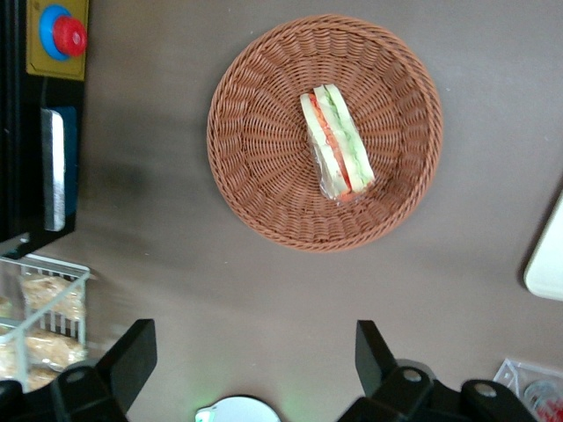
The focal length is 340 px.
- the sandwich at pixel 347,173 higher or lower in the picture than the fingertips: Higher
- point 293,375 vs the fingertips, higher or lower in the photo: Lower
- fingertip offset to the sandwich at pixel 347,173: Right 8.4 centimetres; up 6.2 centimetres; forward 22.9 centimetres
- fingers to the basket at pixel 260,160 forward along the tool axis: 34.1 centimetres
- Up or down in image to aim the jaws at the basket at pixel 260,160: Up
